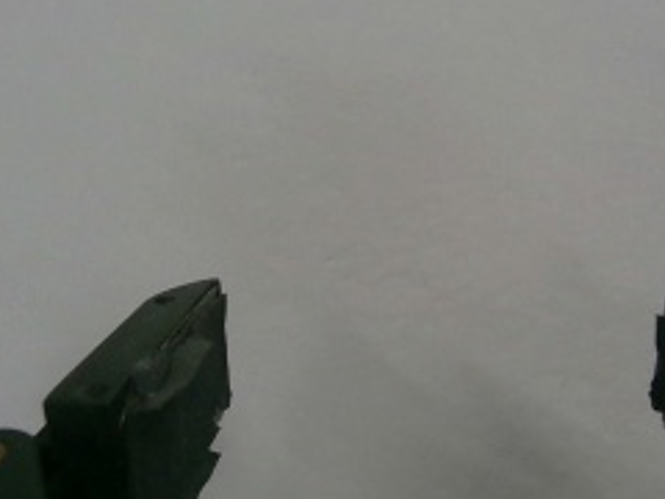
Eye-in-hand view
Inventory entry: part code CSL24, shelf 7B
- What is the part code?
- The part code is CSL24.
- From the camera, how far is the spot at pixel (223, 145)? Answer in a sentence.
- The range from the camera to the spot at pixel (223, 145) is 6.3 in.
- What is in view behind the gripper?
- An empty pale grey surface
- Compute the depth of the plain white table at (428, 131) in camera coordinates. Answer in a sentence.
- The distance from the camera to the plain white table at (428, 131) is 6.6 in.
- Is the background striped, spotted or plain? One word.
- Plain
- the spot at pixel (441, 447) further from lens than the spot at pixel (331, 6)
Answer yes or no.
- No
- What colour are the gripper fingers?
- Black or very dark
